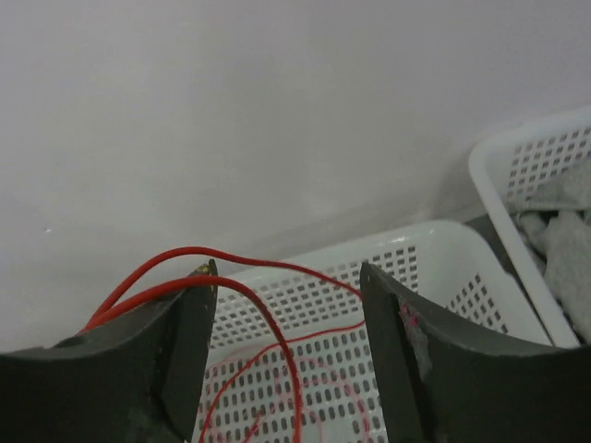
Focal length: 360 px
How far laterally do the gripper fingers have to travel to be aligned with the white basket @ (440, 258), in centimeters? 13.1 centimeters right.
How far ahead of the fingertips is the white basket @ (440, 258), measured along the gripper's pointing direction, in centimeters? Roughly 9.9 centimeters.
